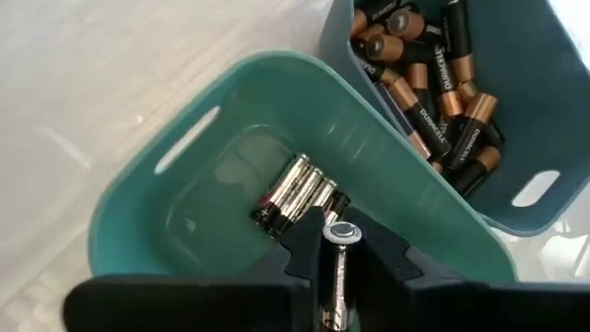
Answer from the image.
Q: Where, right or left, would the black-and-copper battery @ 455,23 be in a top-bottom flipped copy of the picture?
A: right
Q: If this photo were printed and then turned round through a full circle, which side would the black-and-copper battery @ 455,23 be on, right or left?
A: right
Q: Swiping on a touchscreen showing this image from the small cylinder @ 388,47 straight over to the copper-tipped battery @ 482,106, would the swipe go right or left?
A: right
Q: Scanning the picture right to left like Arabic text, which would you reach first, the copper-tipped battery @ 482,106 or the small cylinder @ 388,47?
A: the copper-tipped battery
